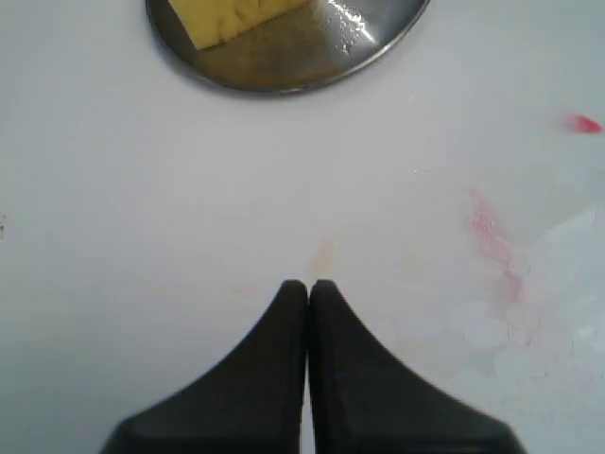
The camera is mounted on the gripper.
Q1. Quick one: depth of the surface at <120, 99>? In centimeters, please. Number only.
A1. 41.0

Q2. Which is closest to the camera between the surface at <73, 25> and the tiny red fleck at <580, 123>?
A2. tiny red fleck at <580, 123>

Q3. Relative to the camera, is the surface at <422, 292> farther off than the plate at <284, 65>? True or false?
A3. False.

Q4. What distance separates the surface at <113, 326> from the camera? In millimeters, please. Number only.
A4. 342

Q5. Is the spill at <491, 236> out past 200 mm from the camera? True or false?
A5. True.

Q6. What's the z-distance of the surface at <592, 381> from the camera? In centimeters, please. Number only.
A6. 27.8

